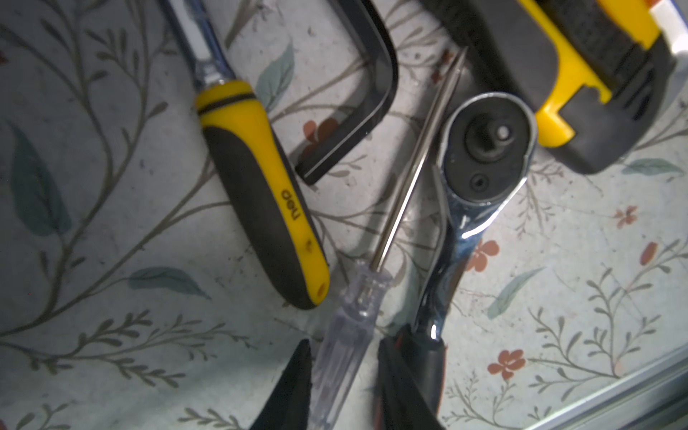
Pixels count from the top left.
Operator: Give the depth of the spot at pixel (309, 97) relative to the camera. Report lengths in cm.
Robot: 7.6
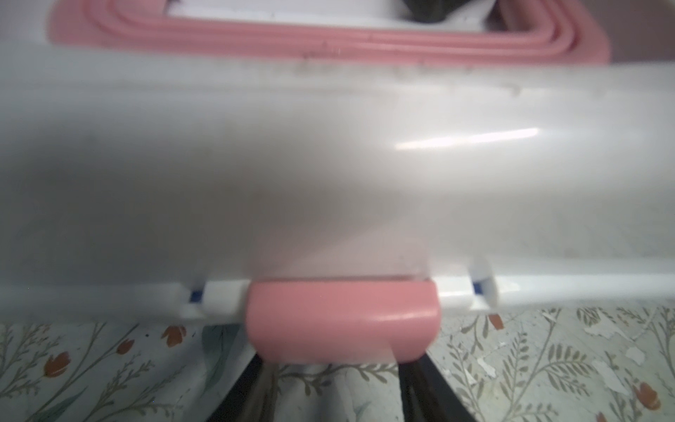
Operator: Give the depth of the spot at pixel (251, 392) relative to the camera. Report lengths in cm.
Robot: 5.9
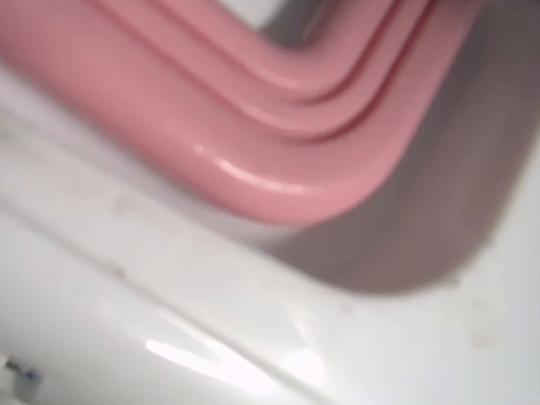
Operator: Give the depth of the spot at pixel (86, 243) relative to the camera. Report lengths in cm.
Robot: 4.8
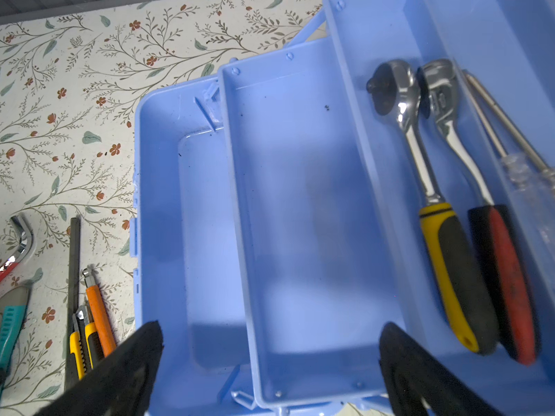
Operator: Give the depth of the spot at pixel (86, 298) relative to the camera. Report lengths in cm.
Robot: 26.6
